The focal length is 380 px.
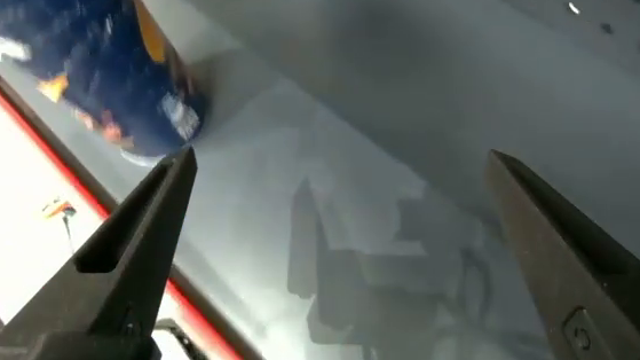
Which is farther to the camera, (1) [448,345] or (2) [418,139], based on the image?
(2) [418,139]

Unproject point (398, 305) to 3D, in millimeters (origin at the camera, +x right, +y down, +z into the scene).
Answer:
(46, 74, 222)

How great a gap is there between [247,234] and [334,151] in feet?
0.27

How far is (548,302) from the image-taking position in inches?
3.57

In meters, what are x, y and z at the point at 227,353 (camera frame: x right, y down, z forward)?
(-0.054, 0.100, 0.217)

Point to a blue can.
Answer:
(88, 69)

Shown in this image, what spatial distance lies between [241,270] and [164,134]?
3.77 inches

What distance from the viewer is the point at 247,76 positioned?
284mm

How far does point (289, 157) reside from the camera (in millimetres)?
258

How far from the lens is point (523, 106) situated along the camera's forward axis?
266 mm

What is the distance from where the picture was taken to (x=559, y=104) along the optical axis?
0.868 feet

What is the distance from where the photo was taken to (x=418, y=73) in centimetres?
28.0

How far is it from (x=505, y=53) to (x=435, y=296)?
0.19m

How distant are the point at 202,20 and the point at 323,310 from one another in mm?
248

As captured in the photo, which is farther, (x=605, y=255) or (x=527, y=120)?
(x=527, y=120)

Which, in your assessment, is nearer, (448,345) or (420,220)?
(448,345)

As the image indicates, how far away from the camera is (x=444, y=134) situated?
26.1 centimetres

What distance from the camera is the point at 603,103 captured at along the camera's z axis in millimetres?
263
